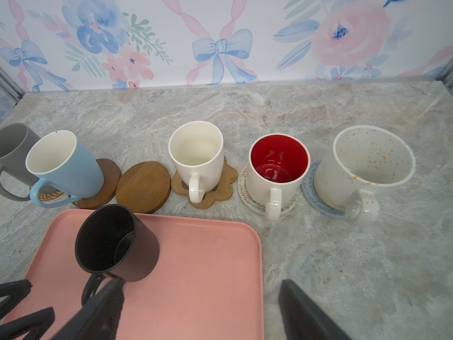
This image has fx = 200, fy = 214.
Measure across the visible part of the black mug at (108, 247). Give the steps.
Physical size ≈ 9.6 cm
Opposite edges: (93, 212), (124, 281)
Apparent size = √((124 - 93)² + (281 - 212)²) = 76 px
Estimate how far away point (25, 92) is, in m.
0.676
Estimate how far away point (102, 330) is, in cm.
7.5
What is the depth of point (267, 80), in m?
0.523
